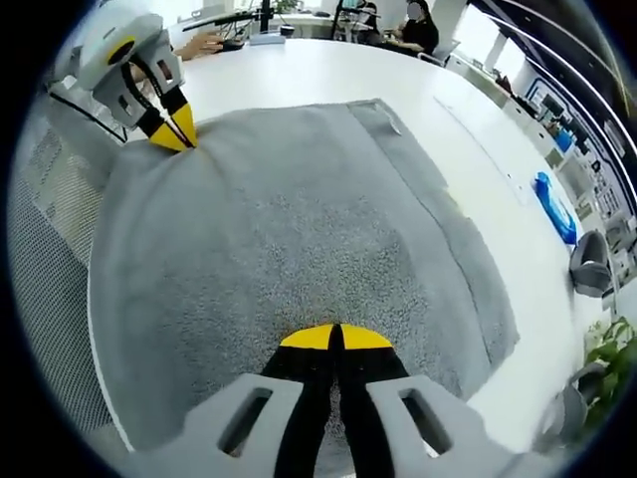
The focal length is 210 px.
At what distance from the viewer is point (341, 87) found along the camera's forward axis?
10.96 inches

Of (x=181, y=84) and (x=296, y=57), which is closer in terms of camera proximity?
(x=181, y=84)

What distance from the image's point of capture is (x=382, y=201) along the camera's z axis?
0.567 feet

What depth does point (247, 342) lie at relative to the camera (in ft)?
0.349

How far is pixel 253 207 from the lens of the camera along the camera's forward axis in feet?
0.487

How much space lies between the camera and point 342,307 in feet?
0.416

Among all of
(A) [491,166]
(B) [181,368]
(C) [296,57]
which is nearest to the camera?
(B) [181,368]

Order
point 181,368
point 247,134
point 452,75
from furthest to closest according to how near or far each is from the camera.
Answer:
point 452,75 → point 247,134 → point 181,368

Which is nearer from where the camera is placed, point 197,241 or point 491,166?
point 197,241

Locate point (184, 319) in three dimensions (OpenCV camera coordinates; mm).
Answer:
(-94, 56, 103)

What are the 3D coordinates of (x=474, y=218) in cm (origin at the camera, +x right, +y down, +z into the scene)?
(15.6, -1.5, 18.9)

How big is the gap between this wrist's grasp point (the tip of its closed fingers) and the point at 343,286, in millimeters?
21

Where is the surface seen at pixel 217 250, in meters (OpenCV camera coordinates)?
(-0.077, 0.013, 0.129)

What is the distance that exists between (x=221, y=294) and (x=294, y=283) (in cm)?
4.8

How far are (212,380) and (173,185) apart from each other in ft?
0.523

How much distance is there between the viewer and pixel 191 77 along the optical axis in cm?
27.1

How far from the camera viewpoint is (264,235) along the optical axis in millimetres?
140

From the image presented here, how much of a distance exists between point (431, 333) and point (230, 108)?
12.55 inches

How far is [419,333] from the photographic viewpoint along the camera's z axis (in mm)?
123

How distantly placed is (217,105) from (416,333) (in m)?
0.334

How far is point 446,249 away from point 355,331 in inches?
4.40

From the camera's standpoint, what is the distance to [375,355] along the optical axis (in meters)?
0.075

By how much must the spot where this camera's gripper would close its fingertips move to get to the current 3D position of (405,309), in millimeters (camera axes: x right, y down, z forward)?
(40, -3, 2)

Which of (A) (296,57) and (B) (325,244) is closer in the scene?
(B) (325,244)

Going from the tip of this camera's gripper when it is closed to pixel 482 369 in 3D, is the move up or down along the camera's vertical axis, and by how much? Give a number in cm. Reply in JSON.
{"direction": "down", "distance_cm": 6.2}

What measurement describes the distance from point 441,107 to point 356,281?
404mm

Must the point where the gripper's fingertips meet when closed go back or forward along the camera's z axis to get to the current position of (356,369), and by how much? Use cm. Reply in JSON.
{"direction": "back", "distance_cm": 6.2}
